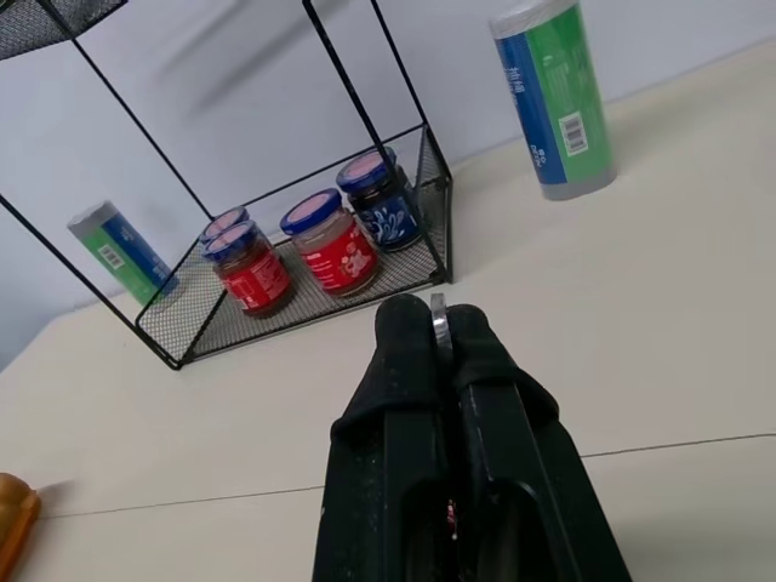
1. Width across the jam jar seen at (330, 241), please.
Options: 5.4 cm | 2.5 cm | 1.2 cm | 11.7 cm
5.4 cm
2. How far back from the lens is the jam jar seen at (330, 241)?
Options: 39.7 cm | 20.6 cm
39.7 cm
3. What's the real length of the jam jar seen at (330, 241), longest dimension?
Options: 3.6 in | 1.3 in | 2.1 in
3.6 in
